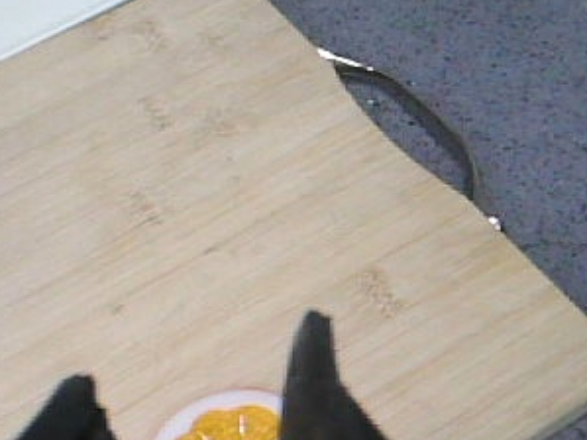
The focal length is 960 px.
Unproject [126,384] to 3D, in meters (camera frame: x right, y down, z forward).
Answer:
(-0.053, 0.052, 0.301)

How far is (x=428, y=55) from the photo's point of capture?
0.404 metres

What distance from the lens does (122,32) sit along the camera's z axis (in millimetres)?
396

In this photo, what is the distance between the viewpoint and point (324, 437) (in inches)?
4.13

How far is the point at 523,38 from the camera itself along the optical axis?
0.408 meters

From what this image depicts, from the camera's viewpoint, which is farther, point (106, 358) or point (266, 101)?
point (266, 101)

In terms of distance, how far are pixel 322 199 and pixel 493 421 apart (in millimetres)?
97

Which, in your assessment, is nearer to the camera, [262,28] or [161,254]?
[161,254]

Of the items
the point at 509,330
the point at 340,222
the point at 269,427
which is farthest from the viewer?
the point at 340,222

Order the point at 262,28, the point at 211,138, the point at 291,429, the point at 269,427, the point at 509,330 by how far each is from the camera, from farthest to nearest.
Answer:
the point at 262,28, the point at 211,138, the point at 509,330, the point at 269,427, the point at 291,429

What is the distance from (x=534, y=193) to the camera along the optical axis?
361 millimetres

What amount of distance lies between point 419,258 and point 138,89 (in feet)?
0.429

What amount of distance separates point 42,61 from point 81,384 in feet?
0.940

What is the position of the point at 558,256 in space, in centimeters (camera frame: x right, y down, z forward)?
(9.1, 1.3, 34.5)

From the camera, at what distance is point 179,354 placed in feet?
1.005

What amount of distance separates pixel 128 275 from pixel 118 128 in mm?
68

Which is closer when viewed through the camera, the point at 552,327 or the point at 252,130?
the point at 552,327

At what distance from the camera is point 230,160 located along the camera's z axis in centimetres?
35.4

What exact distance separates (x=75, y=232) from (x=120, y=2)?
0.399ft

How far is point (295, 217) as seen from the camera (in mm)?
338

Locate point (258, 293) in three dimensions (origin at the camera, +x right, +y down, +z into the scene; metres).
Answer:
(-0.012, 0.025, 0.320)

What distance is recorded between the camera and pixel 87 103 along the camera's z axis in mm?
372

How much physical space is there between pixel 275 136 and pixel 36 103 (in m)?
0.097
